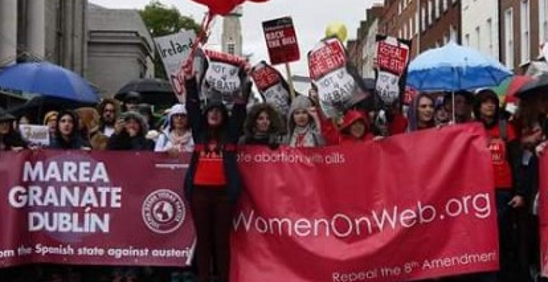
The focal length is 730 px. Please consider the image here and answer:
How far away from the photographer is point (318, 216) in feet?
22.6

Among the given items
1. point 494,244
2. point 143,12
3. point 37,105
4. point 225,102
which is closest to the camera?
point 494,244

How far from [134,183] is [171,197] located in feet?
1.35

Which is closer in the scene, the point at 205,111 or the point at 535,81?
the point at 205,111

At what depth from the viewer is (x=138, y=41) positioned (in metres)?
54.4

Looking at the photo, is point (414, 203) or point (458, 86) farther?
point (458, 86)

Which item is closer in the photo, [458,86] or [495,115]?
[495,115]

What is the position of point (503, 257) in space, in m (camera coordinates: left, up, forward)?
(-2.36, -1.20, 7.31)

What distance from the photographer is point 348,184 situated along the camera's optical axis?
271 inches

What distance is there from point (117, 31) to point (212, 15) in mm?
48418

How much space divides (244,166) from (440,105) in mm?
2768

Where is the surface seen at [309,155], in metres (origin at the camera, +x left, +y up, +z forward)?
(-0.34, -0.14, 7.01)

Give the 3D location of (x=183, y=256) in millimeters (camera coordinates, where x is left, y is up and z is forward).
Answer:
(901, -1150, 7297)

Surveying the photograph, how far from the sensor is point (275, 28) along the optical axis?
8.81m

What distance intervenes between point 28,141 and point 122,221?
1.46 m

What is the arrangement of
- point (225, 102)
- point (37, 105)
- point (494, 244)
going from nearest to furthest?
point (494, 244) < point (225, 102) < point (37, 105)

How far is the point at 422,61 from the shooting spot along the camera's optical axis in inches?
440

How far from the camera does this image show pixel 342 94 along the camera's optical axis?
7.99m

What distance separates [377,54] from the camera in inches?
322

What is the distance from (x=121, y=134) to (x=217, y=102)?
1549mm

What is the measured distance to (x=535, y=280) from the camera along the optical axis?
6.92 meters

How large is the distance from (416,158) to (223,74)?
241 centimetres

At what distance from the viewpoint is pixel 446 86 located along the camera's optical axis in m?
10.9
